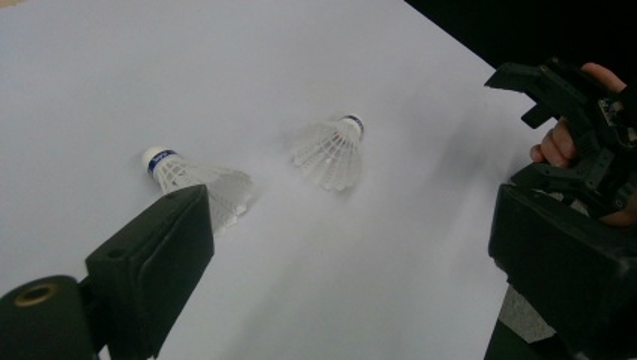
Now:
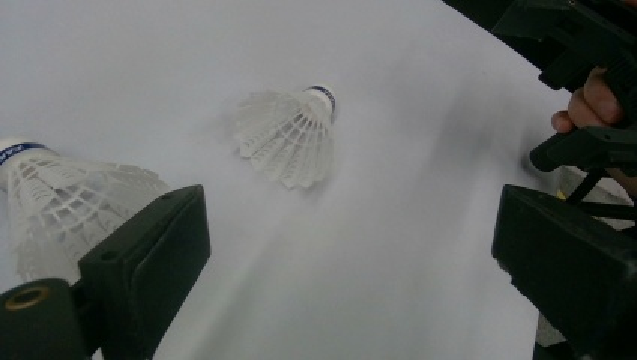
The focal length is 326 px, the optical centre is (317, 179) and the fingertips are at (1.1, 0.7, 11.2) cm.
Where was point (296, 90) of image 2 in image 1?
[336, 119]
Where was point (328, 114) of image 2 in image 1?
[358, 137]
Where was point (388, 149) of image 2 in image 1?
[401, 164]
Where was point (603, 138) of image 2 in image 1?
[543, 172]
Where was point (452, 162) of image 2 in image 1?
[451, 178]
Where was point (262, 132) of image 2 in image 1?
[309, 148]
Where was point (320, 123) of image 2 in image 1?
[351, 143]
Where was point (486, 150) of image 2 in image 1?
[479, 170]
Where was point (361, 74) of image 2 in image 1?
[384, 104]
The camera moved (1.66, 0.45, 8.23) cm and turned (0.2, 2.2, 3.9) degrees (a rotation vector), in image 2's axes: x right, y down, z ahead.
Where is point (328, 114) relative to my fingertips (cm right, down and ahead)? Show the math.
In image 1: (358, 137)
Lens distortion: small
With the camera's turn undone = (358, 137) rotated by (-0.2, -2.2, -3.9) degrees = (342, 136)
Disparity in y = 136 - 114 = 22 px
Pixels from centre = 136 - 179 = -43 px
Depth = (focal length × move down - pixels from centre × move ahead) / disparity = (326 × 0.45 - (-43) × 8.23) / 22 = (146.7 - (-353.89)) / 22 = 500.59 / 22 = 22.8 cm
Right of the camera = (x - centre x) × depth / focal length = (328 - 317) × 22.8 / 326 = 0.8 cm
Down from the camera = (y - centre y) × depth / focal length = (114 - 179) × 22.8 / 326 = -4.5 cm
From the fingertips = (right, down, depth) - fingertips = (0.8, -4.5, 22.8) - (1.1, 0.7, 11.2) = (-0.3, -5.2, 11.6) cm
Would closing now pinch that exact spot? no
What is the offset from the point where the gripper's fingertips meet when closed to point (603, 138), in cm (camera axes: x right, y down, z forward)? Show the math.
In image 1: (543, 172)
Lens distortion: small
With the camera's turn undone = (543, 172) rotated by (-0.2, -2.2, -3.9) degrees = (524, 159)
Disparity in x = 524 - 603 = -79 px
Pixels from centre = 524 - 317 = 207 px
Depth = (focal length × move right - pixels from centre × move ahead) / disparity = (326 × 1.66 - 207 × 8.23) / (-79) = (541.16 - 1703.61) / (-79) = -1162.45 / (-79) = 14.7 cm
Right of the camera = (x - centre x) × depth / focal length = (603 - 317) × 14.7 / 326 = 12.9 cm
Down from the camera = (y - centre y) × depth / focal length = (138 - 179) × 14.7 / 326 = -1.8 cm
From the fingertips = (right, down, depth) - fingertips = (12.9, -1.8, 14.7) - (1.1, 0.7, 11.2) = (11.8, -2.5, 3.5) cm
Would closing now pinch that exact spot? no
